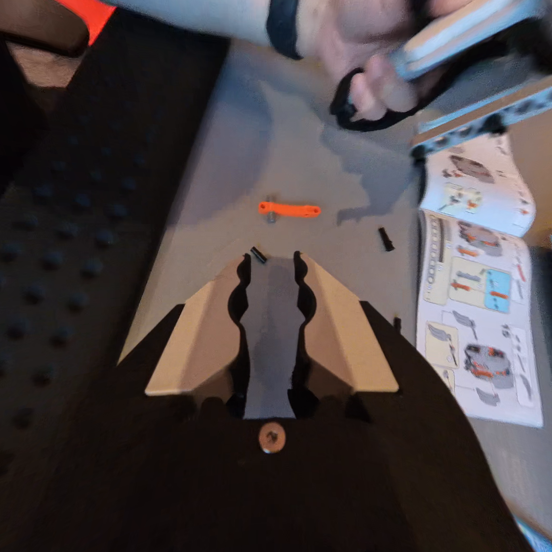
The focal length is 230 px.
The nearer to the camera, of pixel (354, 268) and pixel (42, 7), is pixel (354, 268).
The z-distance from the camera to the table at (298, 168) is 22.6 cm.
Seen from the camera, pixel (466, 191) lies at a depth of 23.8 cm.
